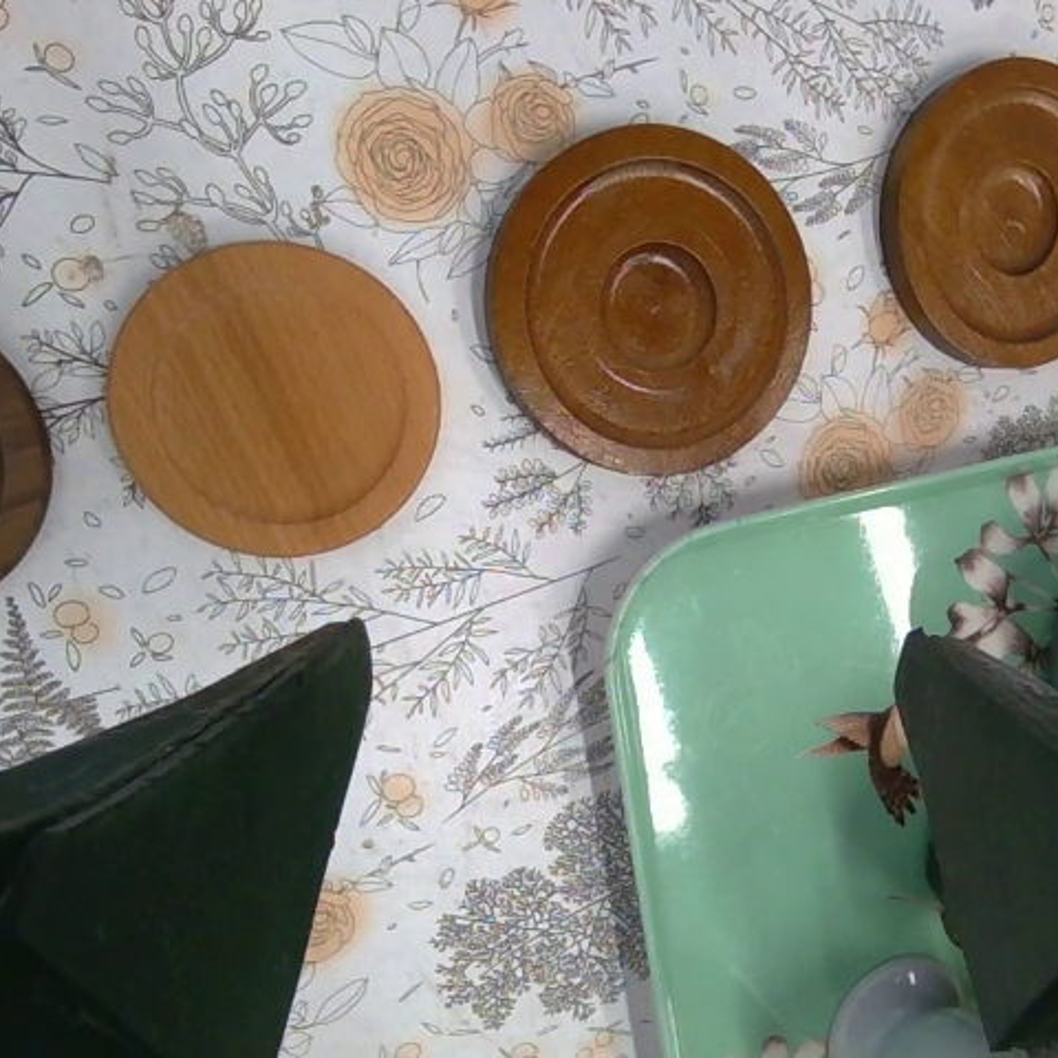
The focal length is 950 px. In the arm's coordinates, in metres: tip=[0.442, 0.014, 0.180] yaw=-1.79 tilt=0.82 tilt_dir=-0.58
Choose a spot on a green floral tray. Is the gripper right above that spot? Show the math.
Green floral tray: pixel (772, 611)
Going straight down, the gripper lands at: (462, 540)
Error right in the picture ≈ 0.110 m
Error up in the picture ≈ -0.030 m
Picture right, in the arm's axes = (cos(yaw), sin(yaw)) = (cos(-1.79), sin(-1.79)) = (-0.217, -0.976)
Picture up, in the arm's axes = (-sin(yaw), cos(yaw)) = (0.976, -0.217)
Move = error right × picture right + error up × picture up = 0.110 × (-0.217, -0.976) + (-0.030) × (0.976, -0.217) = (-0.053, -0.101) m
New position = tip + move = (0.442, 0.014) + (-0.053, -0.101) = (0.389, -0.087) m
Distance to move = √((-0.053)² + (-0.101)²) = 0.114 m
Lined up (within 0.02 m)? 0.114 ≥ 0.02, so no
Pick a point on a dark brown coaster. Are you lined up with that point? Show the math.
Dark brown coaster: pixel (1012, 192)
Going straight down, the gripper lands at: (462, 540)
Error right in the picture ≈ 0.202 m
Error up in the picture ≈ 0.122 m
Picture right, in the arm's axes = (cos(yaw), sin(yaw)) = (cos(-1.79), sin(-1.79)) = (-0.217, -0.976)
Picture up, in the arm's axes = (-sin(yaw), cos(yaw)) = (0.976, -0.217)
Move = error right × picture right + error up × picture up = 0.202 × (-0.217, -0.976) + 0.122 × (0.976, -0.217) = (0.075, -0.224) m
New position = tip + move = (0.442, 0.014) + (0.075, -0.224) = (0.517, -0.210) m
Distance to move = √(0.075² + (-0.224)²) = 0.236 m
Lined up (within 0.02 m)? 0.236 ≥ 0.02, so no
